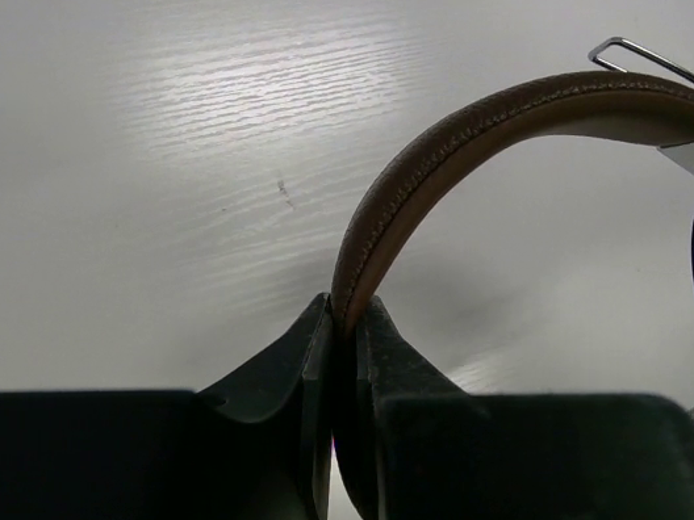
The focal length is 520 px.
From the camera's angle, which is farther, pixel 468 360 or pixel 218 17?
pixel 468 360

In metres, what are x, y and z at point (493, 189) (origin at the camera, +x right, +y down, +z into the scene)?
(0.076, -0.036, 0.262)

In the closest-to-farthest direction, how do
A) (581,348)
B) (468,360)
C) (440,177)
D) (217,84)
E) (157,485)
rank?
1. (157,485)
2. (440,177)
3. (217,84)
4. (468,360)
5. (581,348)

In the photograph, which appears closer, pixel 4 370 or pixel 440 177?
pixel 440 177

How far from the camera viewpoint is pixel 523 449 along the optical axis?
0.105 feet

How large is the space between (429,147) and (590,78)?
0.042 metres

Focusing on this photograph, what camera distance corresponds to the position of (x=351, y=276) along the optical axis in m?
0.124

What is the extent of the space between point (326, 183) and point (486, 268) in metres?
0.093

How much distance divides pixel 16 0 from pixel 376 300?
0.579 ft

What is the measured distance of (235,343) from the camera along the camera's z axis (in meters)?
0.215

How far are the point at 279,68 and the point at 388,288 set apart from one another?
4.31 inches

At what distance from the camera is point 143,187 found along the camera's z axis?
204 millimetres

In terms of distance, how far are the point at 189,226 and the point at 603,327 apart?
22.8cm

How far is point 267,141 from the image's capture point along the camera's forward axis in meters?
0.221

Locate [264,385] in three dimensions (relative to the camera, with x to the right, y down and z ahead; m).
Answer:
(-0.013, 0.020, 0.082)

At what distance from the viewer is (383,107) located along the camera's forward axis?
0.241 metres

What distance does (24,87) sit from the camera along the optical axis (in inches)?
7.50

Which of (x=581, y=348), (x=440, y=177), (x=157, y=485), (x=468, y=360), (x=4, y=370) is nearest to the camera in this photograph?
(x=157, y=485)

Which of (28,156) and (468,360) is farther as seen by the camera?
(468,360)

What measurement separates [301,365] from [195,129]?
150 mm

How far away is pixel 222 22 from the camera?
0.709 feet

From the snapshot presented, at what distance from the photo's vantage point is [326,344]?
0.106 meters

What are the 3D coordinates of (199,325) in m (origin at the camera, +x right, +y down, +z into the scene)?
(-0.059, 0.026, 0.210)
